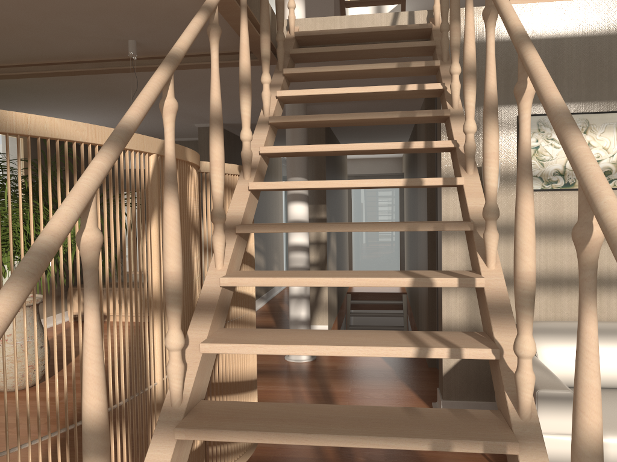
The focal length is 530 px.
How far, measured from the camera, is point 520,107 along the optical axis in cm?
133

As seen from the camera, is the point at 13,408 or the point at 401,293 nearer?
the point at 13,408

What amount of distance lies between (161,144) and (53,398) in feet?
10.4

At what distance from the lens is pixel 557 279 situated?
11.3ft

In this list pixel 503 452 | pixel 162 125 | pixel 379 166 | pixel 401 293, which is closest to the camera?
pixel 503 452

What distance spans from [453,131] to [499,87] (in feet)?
4.16

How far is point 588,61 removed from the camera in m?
3.36

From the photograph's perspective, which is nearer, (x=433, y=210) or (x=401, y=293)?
(x=433, y=210)

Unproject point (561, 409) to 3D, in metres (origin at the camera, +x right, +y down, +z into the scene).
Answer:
(1.14, 0.80, 2.40)

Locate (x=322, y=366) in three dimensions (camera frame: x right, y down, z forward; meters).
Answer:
(0.12, 1.22, 4.81)

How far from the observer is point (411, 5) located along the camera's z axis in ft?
31.9

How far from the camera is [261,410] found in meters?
1.50

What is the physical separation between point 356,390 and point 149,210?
9.57 ft

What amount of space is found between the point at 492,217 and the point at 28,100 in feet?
14.3

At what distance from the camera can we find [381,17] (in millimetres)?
3526

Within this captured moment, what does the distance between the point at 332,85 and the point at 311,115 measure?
1803 mm

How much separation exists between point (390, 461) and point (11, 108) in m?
4.51

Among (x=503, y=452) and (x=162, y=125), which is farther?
(x=162, y=125)

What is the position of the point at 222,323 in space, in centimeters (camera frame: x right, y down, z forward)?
(-29, 32, 182)

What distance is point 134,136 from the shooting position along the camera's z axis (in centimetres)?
157

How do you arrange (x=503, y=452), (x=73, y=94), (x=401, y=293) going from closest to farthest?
(x=503, y=452), (x=73, y=94), (x=401, y=293)

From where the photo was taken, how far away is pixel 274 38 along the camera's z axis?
347 cm

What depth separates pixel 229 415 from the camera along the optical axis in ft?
4.82
